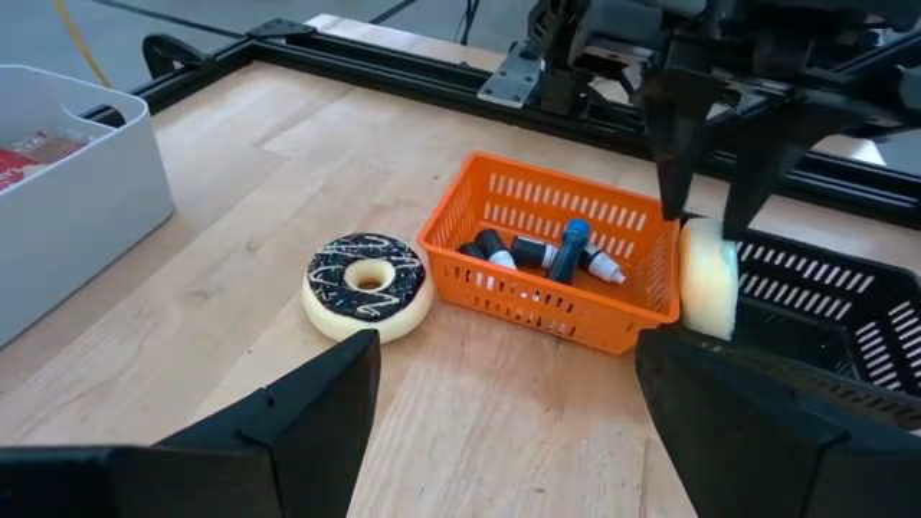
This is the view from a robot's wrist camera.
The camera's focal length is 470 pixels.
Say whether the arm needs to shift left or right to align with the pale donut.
Should be right.

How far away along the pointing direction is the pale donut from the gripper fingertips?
The pale donut is 14.1 centimetres ahead.

